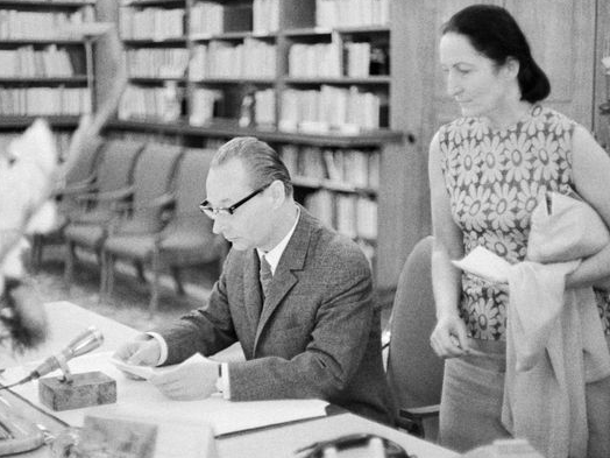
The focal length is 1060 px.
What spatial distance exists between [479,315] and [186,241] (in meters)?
4.26

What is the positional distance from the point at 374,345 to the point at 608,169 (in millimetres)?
637

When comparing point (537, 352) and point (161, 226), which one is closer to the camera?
point (537, 352)

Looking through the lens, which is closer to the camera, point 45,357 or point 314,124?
point 45,357

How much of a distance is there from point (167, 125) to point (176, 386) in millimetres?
6338

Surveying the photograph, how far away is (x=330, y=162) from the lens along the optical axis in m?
6.96

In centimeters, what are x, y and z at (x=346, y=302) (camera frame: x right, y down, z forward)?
(9, 16, 232)

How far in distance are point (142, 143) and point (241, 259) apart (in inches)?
212

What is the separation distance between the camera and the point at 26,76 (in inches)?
362

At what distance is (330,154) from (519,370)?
4.89 metres

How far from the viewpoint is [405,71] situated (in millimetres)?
6544

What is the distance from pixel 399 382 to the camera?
261cm

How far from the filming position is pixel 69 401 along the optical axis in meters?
2.12

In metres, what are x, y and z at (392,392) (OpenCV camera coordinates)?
(0.22, 0.40, 2.62)

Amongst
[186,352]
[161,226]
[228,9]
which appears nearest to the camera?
[186,352]

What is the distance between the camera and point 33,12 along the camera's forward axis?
30.7ft

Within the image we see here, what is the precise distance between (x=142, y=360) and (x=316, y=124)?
485 centimetres

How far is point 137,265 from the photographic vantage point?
7.69m

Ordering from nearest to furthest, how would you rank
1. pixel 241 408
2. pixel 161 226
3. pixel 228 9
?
pixel 241 408 → pixel 161 226 → pixel 228 9

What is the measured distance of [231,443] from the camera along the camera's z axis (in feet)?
6.23

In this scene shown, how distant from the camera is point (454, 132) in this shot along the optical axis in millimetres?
2407

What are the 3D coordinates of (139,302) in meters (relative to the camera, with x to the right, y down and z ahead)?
(-1.09, 0.48, 6.97)

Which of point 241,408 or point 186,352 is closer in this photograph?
point 241,408
